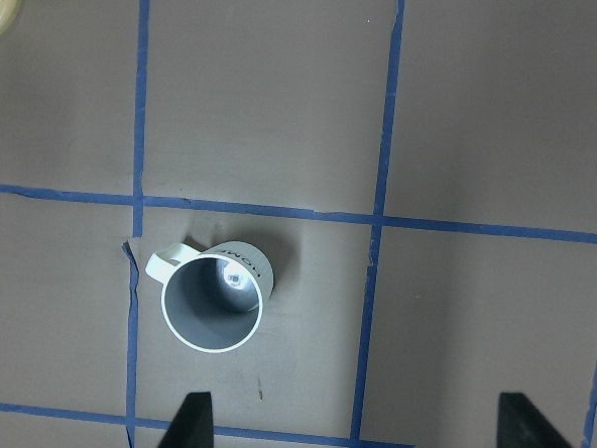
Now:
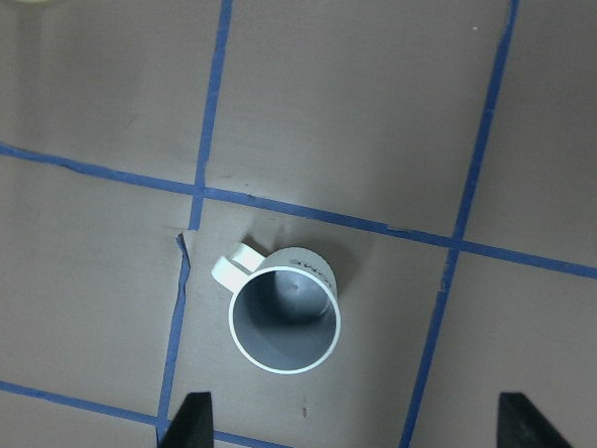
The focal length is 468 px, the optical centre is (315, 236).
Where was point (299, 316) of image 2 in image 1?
[244, 305]
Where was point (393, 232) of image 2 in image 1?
[319, 216]
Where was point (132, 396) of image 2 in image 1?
[101, 399]
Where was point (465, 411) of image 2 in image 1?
[410, 375]
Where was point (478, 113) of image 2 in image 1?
[380, 99]
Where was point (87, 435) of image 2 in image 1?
[63, 442]
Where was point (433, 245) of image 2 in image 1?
[357, 224]
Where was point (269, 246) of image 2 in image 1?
[208, 243]
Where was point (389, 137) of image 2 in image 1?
[303, 130]
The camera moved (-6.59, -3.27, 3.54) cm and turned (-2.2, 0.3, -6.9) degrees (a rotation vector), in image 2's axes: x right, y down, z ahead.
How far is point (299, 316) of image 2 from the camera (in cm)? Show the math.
In image 1: (244, 305)
Lens distortion: small
With the camera's turn undone = (244, 305) rotated by (2.2, -0.3, 6.9) degrees = (235, 278)
Shift in x = 235 − 299 = -64 px
Pixels from centre = 235 − 315 = -80 px
Depth = (focal length × move right − pixels from centre × move ahead) ÷ shift = (468 × (-6.59) − (-80) × 3.54) ÷ (-64) = (-3084.12 − (-283.2)) ÷ (-64) = -2800.92 ÷ (-64) = 43.8 cm
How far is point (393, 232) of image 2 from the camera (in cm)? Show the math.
In image 1: (319, 216)
Lens distortion: small
With the camera's turn undone = (319, 216) rotated by (2.2, -0.3, 6.9) degrees = (320, 198)
Shift in x = 320 − 393 = -73 px
Pixels from centre = 320 − 315 = 5 px
Depth = (focal length × move right − pixels from centre × move ahead) ÷ shift = (468 × (-6.59) − 5 × 3.54) ÷ (-73) = (-3084.12 − 17.7) ÷ (-73) = -3101.82 ÷ (-73) = 42.5 cm
